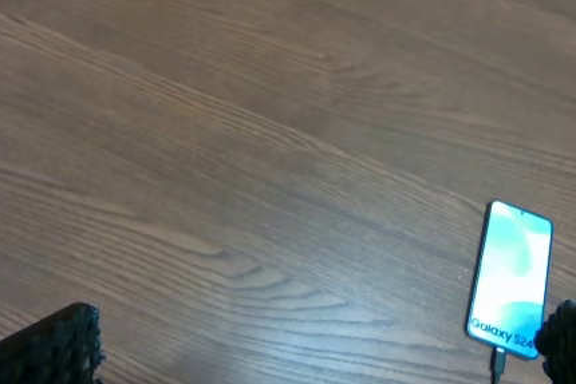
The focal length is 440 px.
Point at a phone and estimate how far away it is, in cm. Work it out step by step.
Position in the image: (509, 295)
Edge pixels: (477, 273), (545, 285)
Apparent size = √((545 − 477)² + (285 − 273)²) = 69 px
True size ≈ 7.5 cm
Depth = focal length × true size ÷ apparent size = 440 × 7.5 ÷ 69 = 47.8 cm
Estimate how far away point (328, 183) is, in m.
0.479
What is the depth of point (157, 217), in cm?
43.7
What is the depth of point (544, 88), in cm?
58.8
